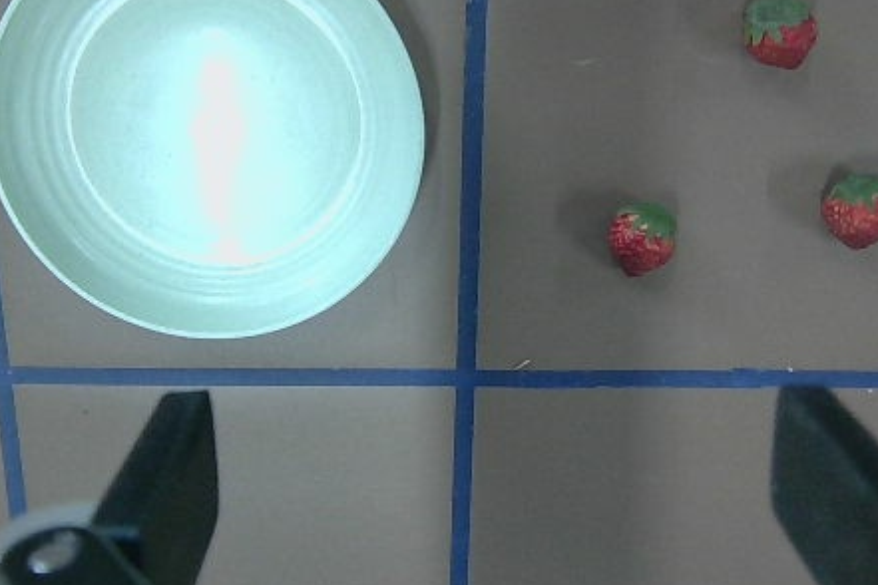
* **the plate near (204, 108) approach depth from the fingertips:** 0.28 m
* **Wrist image vertical direction from the gripper's centerline for the plate:** Up
* **L/R of the plate w.r.t. gripper:** Left
